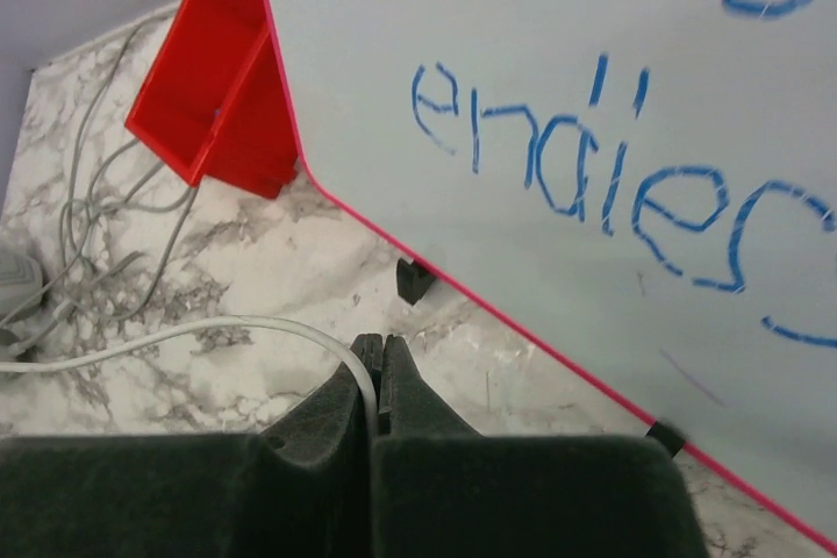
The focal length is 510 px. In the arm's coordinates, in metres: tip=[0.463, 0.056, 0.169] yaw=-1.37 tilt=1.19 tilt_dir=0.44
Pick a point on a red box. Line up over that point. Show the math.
Red box: at (179, 113)
Where the gripper would land: (538, 375)
Gap right in the picture ≈ -0.265 m
Gap up in the picture ≈ 0.221 m
Picture right, in the arm's axes = (cos(yaw), sin(yaw)) = (cos(-1.37), sin(-1.37)) = (0.199, -0.980)
Picture up, in the arm's axes = (-sin(yaw), cos(yaw)) = (0.980, 0.199)
Move = gap right × picture right + gap up × picture up = -0.265 × (0.199, -0.980) + 0.221 × (0.980, 0.199) = (0.164, 0.304) m
Target = tip + move = (0.463, 0.056) + (0.164, 0.304) = (0.627, 0.360) m
Length of the move = √(0.164² + 0.304²) = 0.345 m
Lined up already (within 0.02 m)? 0.345 ≥ 0.02, so no
